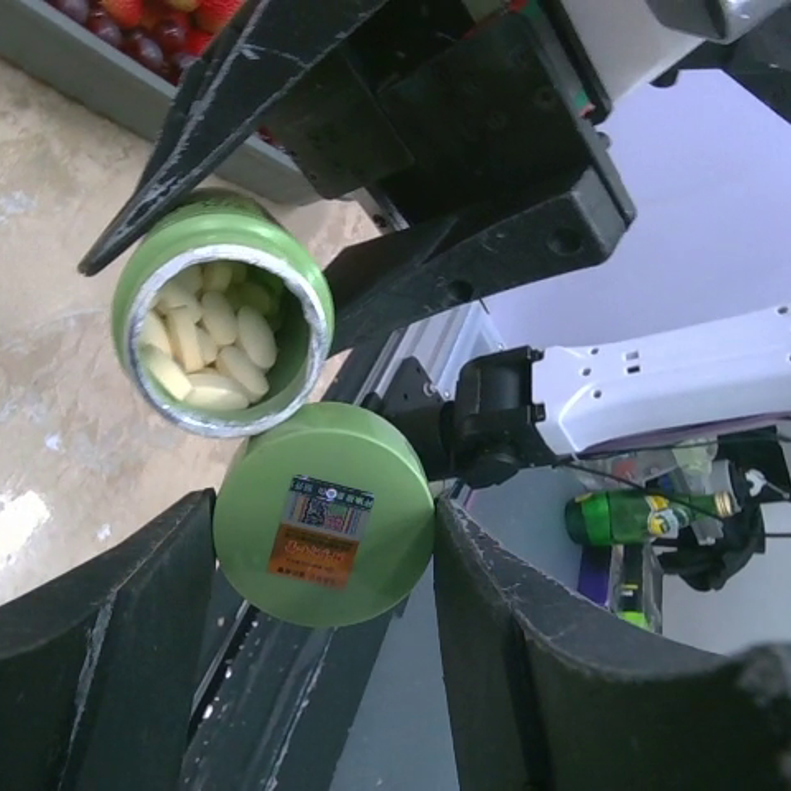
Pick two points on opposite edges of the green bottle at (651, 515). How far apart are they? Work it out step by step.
Real size: about 5.3 cm
Edges: (651, 493), (651, 538)
Apparent size = 538 - 493 = 45 px
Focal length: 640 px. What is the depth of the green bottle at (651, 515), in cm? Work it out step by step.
Depth = focal length * real size / apparent size = 640 * 5.3 / 45 = 75.4 cm
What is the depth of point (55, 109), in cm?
37.0
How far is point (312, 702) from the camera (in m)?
0.41
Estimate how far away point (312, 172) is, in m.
0.21
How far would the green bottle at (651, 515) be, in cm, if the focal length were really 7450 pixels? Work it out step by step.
Depth = focal length * real size / apparent size = 7450 * 5.3 / 45 = 877.4 cm
